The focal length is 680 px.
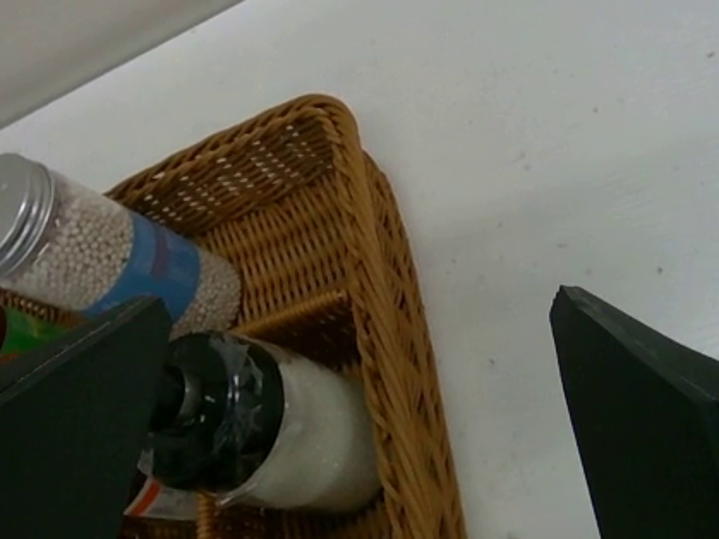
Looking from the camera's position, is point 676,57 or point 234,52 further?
point 234,52

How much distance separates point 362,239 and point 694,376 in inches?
8.80

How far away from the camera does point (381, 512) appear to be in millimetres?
317

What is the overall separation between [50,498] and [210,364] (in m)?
0.14

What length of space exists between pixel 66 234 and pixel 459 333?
19.0 cm

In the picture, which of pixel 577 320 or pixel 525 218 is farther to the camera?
pixel 525 218

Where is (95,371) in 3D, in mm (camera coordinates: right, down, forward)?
(-44, 17, 115)

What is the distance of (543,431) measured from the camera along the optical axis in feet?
0.99

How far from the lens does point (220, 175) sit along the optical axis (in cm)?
40.8

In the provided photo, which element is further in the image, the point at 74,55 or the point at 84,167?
the point at 74,55

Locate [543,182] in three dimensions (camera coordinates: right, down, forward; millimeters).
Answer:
(95, -45, 346)

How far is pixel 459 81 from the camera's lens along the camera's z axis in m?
0.40

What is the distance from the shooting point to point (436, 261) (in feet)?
1.18

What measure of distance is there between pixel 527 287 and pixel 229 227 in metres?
0.20

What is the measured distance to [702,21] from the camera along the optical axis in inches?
13.10

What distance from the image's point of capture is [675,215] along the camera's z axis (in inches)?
12.01

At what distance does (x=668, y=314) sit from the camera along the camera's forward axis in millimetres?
291

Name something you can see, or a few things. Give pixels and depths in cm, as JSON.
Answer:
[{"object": "black-capped bottle", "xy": [266, 428], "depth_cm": 24.9}]
